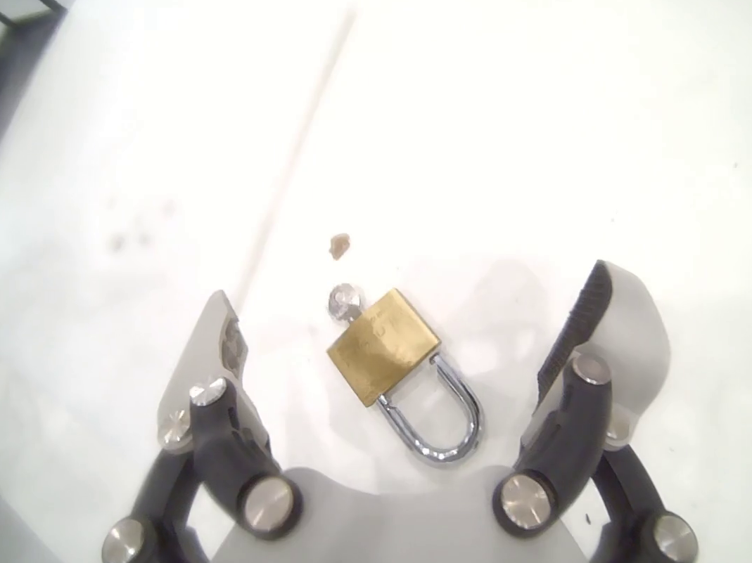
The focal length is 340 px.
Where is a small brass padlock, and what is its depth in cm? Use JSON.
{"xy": [387, 339], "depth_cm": 15.3}
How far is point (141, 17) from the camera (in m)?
0.28
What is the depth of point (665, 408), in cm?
12.8
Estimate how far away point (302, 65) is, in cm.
21.2
